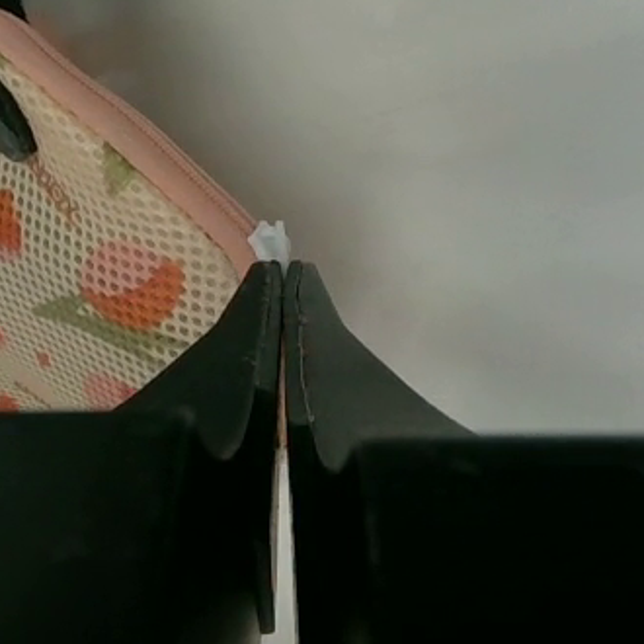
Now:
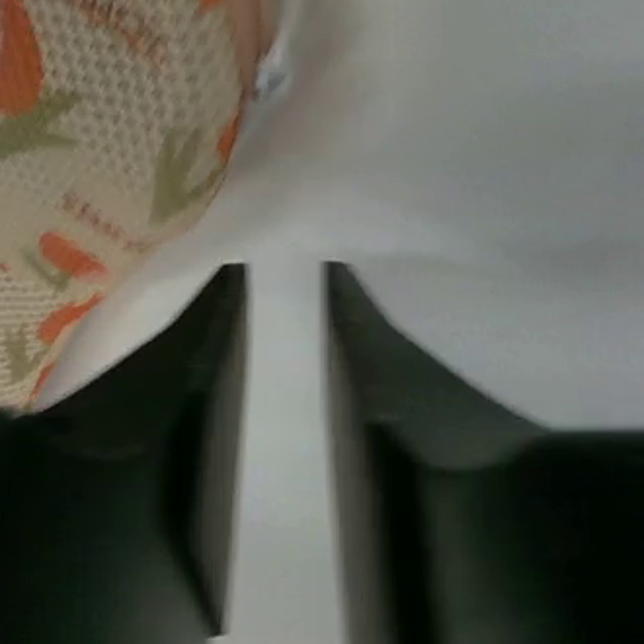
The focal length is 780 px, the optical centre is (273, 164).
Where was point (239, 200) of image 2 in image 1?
hidden
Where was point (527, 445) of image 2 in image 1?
on the gripper
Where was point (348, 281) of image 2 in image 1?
on the gripper
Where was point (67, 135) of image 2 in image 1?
hidden
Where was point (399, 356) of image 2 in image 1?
on the gripper
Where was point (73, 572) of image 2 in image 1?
on the gripper
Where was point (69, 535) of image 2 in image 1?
on the gripper
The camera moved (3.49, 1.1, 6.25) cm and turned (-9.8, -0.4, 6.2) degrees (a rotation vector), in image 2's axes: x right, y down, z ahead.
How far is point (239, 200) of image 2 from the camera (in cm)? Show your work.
Same point in image 1: hidden, so can't triangulate
Estimated depth ≈ 19.0 cm
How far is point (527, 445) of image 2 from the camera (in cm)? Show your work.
Same point in image 1: it moves with the camera, so can't triangulate
Estimated depth ≈ 3.5 cm
